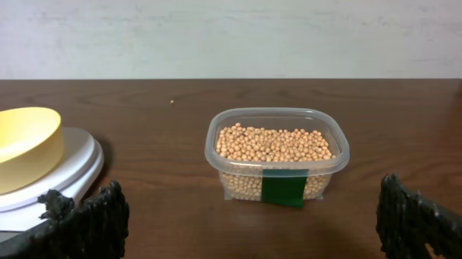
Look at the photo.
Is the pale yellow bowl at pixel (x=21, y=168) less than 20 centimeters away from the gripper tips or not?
No.

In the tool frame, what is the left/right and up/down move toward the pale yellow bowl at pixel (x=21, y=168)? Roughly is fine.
Left by 9 inches, down by 3 inches.

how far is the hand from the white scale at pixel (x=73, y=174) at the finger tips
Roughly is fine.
11 inches.

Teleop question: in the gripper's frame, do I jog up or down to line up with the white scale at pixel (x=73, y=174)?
Down.

